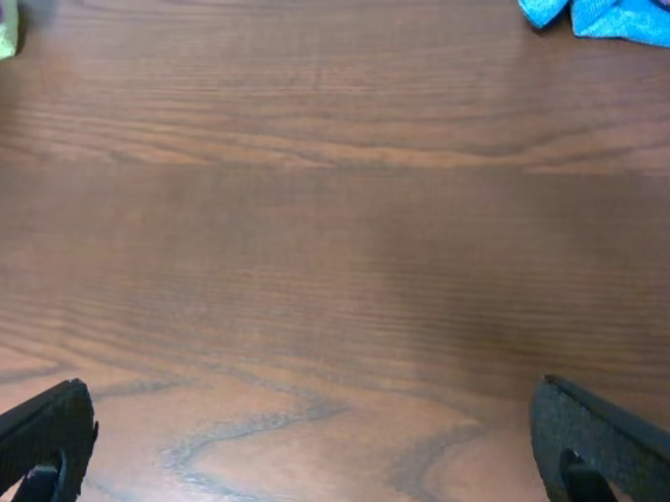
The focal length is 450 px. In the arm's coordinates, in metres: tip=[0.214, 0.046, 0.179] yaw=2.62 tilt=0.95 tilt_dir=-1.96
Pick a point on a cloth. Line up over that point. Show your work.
Cloth: pixel (634, 20)
Going straight down, the gripper lands at: (364, 468)
Offset right in the picture ≈ 0.230 m
Offset up in the picture ≈ 0.313 m
Picture right, in the arm's axes = (cos(yaw), sin(yaw)) = (cos(2.62), sin(2.62)) = (-0.867, 0.498)
Picture up, in the arm's axes = (-sin(yaw), cos(yaw)) = (-0.498, -0.867)
Move = offset right × picture right + offset up × picture up = 0.230 × (-0.867, 0.498) + 0.313 × (-0.498, -0.867) = (-0.355, -0.157) m
Goal = tip + move = (0.214, 0.046) + (-0.355, -0.157) = (-0.141, -0.111) m
Length of the move = √((-0.355)² + (-0.157)²) = 0.388 m
Lined up before moving (within 0.02 m)? 0.388 ≥ 0.02, so no
